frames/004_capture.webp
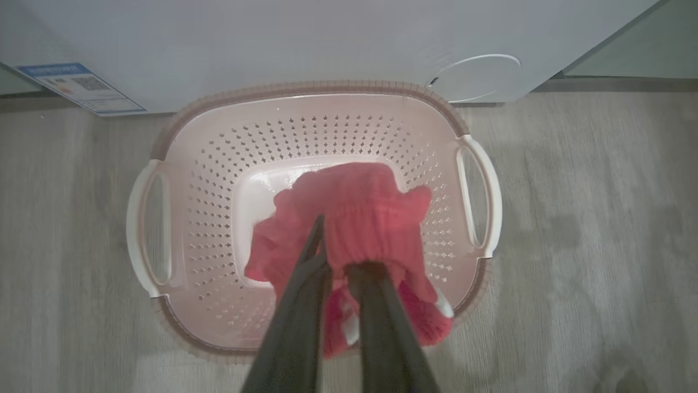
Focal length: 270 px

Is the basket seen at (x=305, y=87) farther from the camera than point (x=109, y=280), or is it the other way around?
point (x=109, y=280)

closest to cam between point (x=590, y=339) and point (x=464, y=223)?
point (x=464, y=223)

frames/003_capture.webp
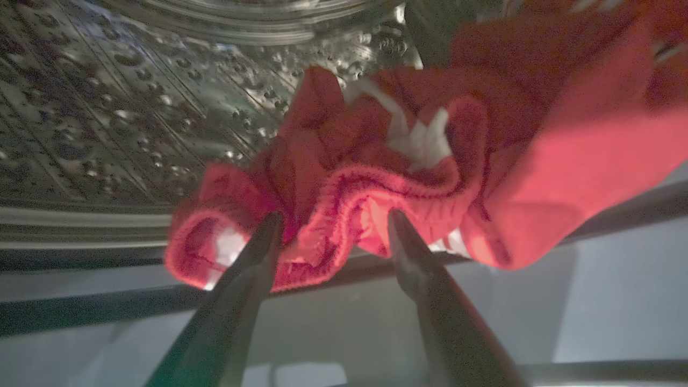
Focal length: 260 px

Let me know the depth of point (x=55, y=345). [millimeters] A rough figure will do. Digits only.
127

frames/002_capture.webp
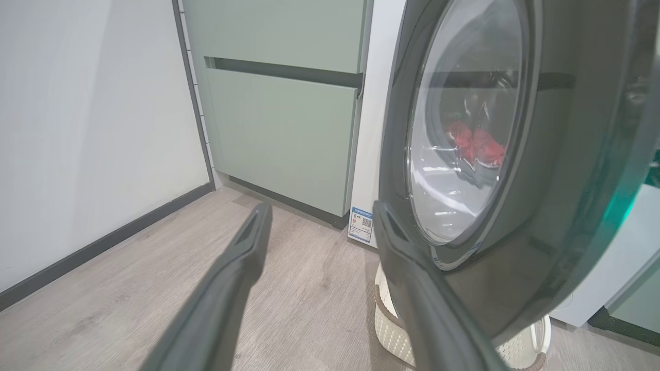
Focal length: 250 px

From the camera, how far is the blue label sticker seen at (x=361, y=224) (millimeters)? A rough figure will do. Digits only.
765

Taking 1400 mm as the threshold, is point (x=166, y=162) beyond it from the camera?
no

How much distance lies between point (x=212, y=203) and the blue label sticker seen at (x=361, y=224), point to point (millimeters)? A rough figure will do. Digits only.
612

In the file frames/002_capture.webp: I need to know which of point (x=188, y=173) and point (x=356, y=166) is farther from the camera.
point (x=188, y=173)

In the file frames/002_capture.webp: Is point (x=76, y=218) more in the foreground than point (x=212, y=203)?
yes

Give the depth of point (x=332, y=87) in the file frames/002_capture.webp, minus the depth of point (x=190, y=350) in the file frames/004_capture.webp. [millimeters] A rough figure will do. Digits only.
398

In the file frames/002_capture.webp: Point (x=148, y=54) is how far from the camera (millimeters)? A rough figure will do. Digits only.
703

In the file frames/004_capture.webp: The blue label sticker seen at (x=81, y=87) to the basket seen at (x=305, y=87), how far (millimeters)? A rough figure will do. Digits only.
270

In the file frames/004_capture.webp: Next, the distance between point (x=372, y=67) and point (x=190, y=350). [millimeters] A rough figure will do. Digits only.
332

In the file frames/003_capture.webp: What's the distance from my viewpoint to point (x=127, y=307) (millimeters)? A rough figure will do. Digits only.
150

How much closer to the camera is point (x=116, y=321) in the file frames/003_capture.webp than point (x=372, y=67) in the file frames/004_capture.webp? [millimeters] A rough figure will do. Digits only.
158

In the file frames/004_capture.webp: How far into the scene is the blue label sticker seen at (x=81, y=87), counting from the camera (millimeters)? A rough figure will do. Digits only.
293

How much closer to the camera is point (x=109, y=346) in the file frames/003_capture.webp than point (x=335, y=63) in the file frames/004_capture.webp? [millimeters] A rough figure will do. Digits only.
151

